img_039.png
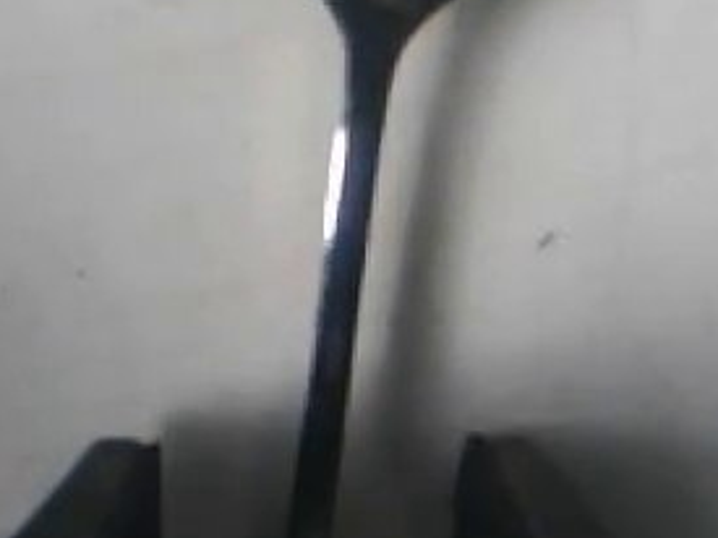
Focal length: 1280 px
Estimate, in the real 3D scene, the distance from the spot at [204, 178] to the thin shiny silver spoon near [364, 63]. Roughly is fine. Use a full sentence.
Going straight from the spot at [204, 178] to the thin shiny silver spoon near [364, 63] covers 21 mm.
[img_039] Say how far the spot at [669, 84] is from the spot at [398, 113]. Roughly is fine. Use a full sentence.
The segment joining the spot at [669, 84] and the spot at [398, 113] has a length of 24 mm.
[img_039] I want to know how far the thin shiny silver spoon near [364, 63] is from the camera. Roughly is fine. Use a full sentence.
The photo places the thin shiny silver spoon near [364, 63] at a depth of 105 mm.
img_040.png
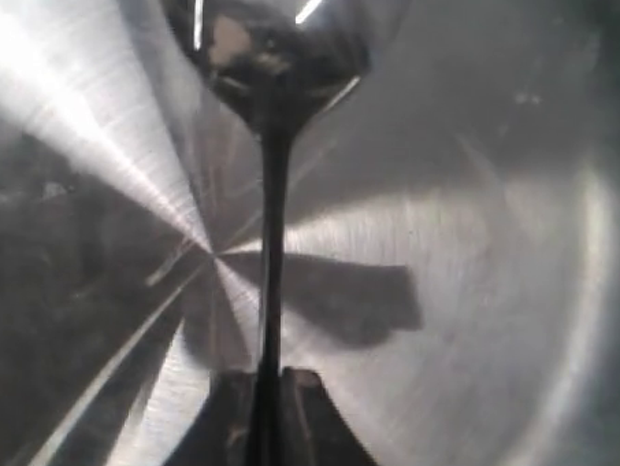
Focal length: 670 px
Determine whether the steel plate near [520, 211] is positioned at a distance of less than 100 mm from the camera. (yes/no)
No
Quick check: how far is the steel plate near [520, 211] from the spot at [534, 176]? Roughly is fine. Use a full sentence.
Between the steel plate near [520, 211] and the spot at [534, 176], the distance is 10 mm.
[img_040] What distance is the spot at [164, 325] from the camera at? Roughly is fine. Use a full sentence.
The distance between the lens and the spot at [164, 325] is 168 mm.
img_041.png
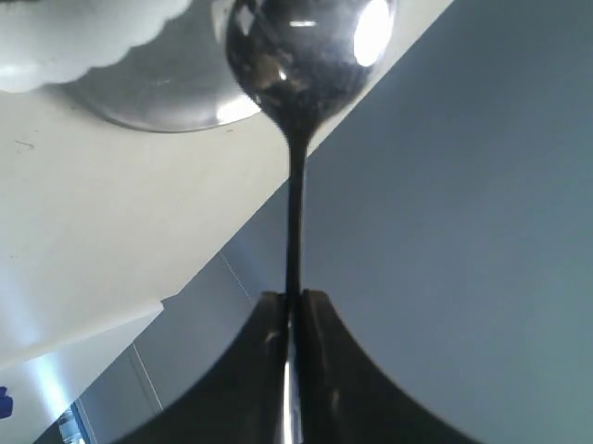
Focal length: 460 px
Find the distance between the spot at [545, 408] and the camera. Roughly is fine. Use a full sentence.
From where the picture was taken, the spot at [545, 408] is about 747 mm away.
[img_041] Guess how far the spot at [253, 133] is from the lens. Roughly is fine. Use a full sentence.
The scene depth at the spot at [253, 133] is 445 mm.
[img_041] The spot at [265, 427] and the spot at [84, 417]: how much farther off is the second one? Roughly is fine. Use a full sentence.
The depth of the spot at [84, 417] exceeds that of the spot at [265, 427] by 1645 mm.
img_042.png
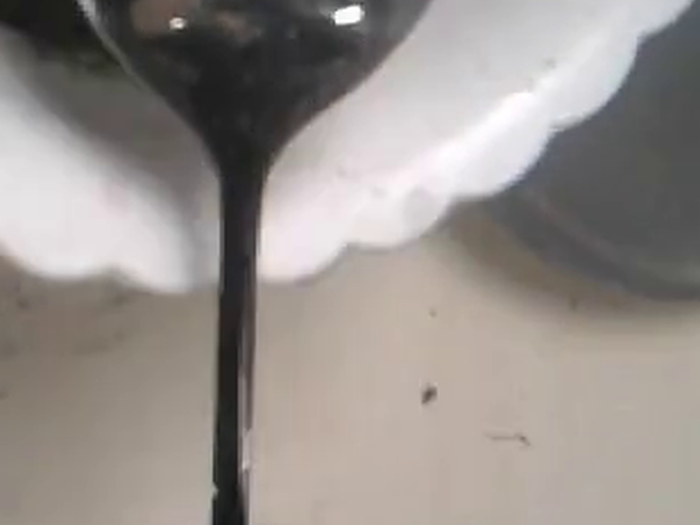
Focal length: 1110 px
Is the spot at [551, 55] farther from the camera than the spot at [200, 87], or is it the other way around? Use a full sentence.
Between the spot at [200, 87] and the spot at [551, 55], the one that lies farther from the camera is the spot at [551, 55].
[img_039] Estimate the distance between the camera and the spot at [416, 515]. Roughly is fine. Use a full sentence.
The photo places the spot at [416, 515] at a depth of 126 mm.
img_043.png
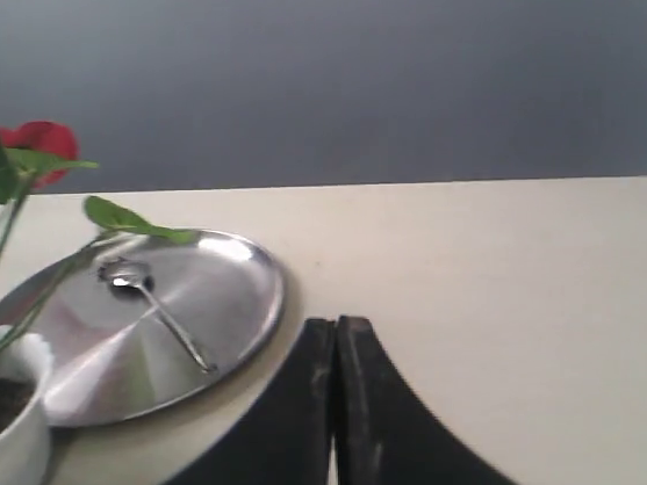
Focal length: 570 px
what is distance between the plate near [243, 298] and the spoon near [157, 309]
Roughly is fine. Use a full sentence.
The distance of the plate near [243, 298] from the spoon near [157, 309] is about 76 mm.
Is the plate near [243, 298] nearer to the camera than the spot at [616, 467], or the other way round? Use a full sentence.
For the spot at [616, 467] versus the plate near [243, 298], closer to the camera is the spot at [616, 467].
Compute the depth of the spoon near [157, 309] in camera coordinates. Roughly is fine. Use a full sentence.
The distance between the lens and the spoon near [157, 309] is 521 mm.
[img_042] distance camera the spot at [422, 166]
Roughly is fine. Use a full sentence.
The spot at [422, 166] lies at roughly 132 mm from the camera.
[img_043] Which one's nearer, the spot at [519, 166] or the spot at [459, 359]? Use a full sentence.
Comparing the spot at [519, 166] with the spot at [459, 359], the nearer to the camera is the spot at [459, 359].
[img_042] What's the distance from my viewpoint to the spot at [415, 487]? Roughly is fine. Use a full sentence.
The range from the camera to the spot at [415, 487] is 281 mm.
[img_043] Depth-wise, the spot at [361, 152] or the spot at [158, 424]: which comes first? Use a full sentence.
Of the spot at [361, 152] and the spot at [158, 424], the one in front from the camera's view is the spot at [158, 424].
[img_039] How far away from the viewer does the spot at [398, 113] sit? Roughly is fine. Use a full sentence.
The distance from the camera to the spot at [398, 113] comes out to 115 mm.
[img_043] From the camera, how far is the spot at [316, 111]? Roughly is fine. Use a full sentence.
The camera is separated from the spot at [316, 111] by 973 mm.
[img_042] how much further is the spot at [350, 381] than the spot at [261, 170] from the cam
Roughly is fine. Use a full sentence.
The spot at [350, 381] sits deeper in the scene than the spot at [261, 170], by 145 mm.
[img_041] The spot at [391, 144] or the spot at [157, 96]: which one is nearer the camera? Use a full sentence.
Of the spot at [391, 144] and the spot at [157, 96], the camera is closer to the spot at [157, 96].
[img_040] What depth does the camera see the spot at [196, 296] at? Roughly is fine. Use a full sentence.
The scene depth at the spot at [196, 296] is 169 mm.
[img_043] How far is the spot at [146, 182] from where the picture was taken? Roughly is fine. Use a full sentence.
The range from the camera to the spot at [146, 182] is 1051 mm.
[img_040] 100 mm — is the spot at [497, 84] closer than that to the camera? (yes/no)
No
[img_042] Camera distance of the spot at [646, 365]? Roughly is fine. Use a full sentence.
Looking through the camera, the spot at [646, 365] is about 306 mm away.
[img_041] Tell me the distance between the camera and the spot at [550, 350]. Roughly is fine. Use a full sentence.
Along the camera's viewing axis, the spot at [550, 350] is 728 mm out.
